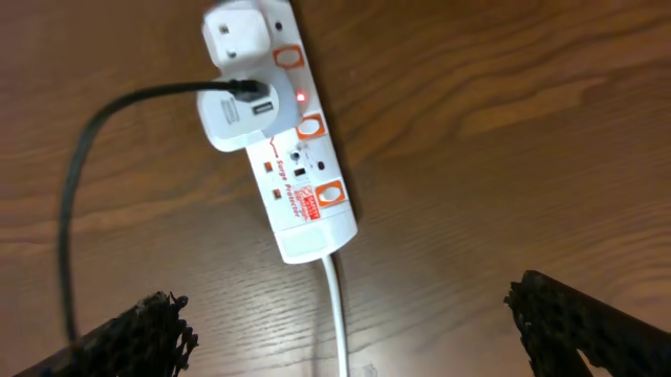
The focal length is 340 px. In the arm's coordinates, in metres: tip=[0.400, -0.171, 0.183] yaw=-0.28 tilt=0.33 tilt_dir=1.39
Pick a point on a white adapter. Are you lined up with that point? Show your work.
White adapter: pixel (236, 115)
Where the gripper would land: (340, 209)
Offset right in the image: about -0.070 m
Offset up in the image: about 0.068 m
Image right, in the arm's axes = (cos(yaw), sin(yaw)) = (cos(-0.28), sin(-0.28)) = (0.961, -0.276)
Image up, in the arm's axes = (-sin(yaw), cos(yaw)) = (0.276, 0.961)
Move = offset right * image right + offset up * image up = -0.070 * (0.961, -0.276) + 0.068 * (0.276, 0.961) = (-0.049, 0.085) m
New position = tip + move = (0.400, -0.171) + (-0.049, 0.085) = (0.351, -0.086) m
Length of the move = sqrt((-0.049)^2 + 0.085^2) = 0.098 m
Lined up (within 0.02 m)? 0.098 >= 0.02, so no
